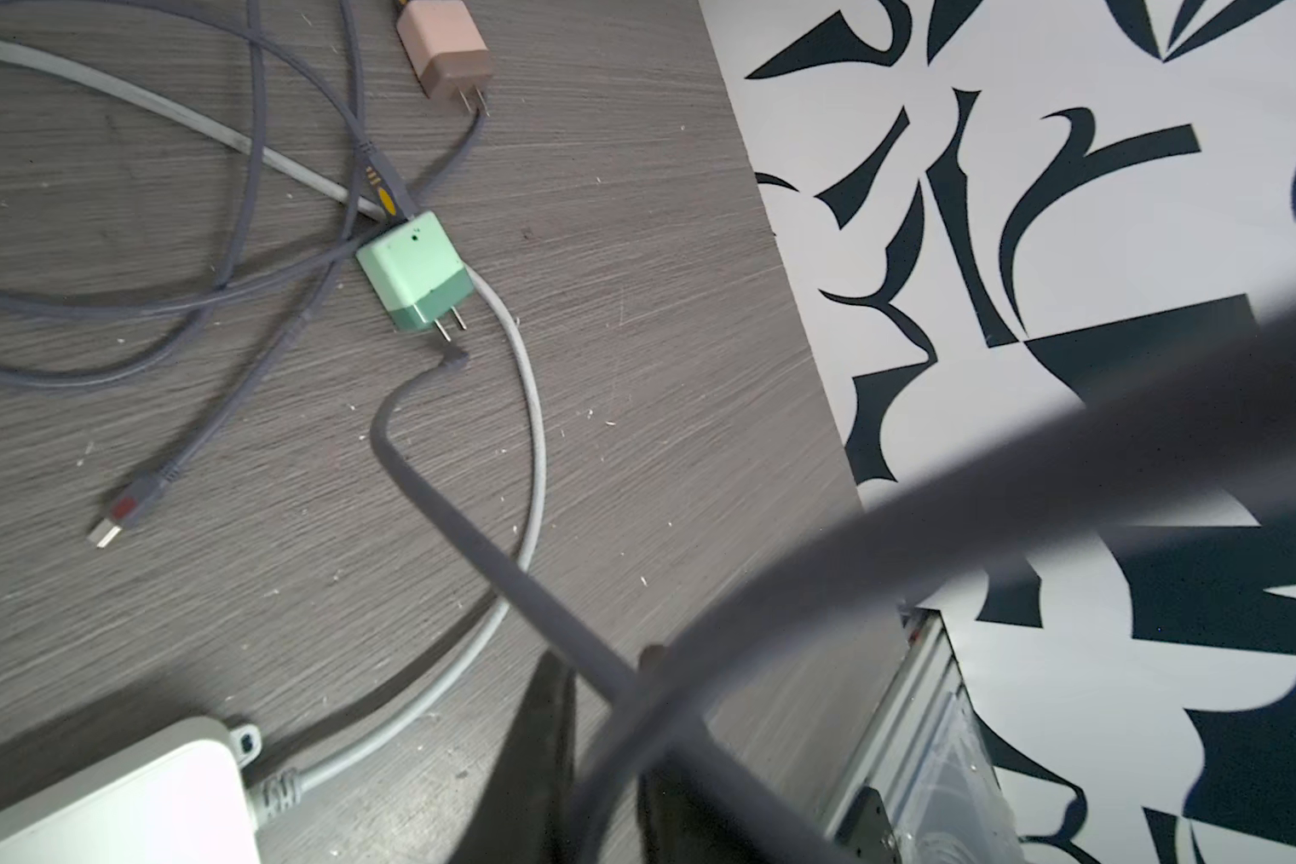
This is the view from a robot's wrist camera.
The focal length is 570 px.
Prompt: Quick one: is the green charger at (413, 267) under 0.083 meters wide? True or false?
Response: true

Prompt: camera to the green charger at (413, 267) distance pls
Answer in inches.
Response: 11.1 inches

